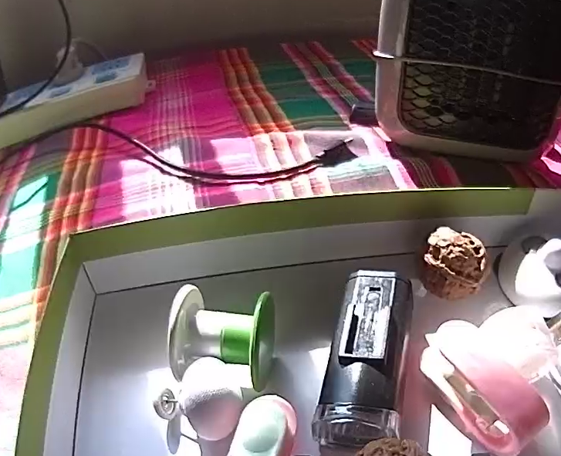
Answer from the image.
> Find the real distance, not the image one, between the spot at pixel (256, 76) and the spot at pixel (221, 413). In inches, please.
13.1 inches.
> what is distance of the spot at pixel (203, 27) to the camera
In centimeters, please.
51.7 centimeters.
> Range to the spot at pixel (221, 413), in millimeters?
134 millimeters.
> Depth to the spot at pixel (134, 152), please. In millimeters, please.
305 millimeters.
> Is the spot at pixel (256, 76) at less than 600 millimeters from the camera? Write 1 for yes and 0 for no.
1
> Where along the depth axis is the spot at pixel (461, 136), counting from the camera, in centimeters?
26.5 centimeters.
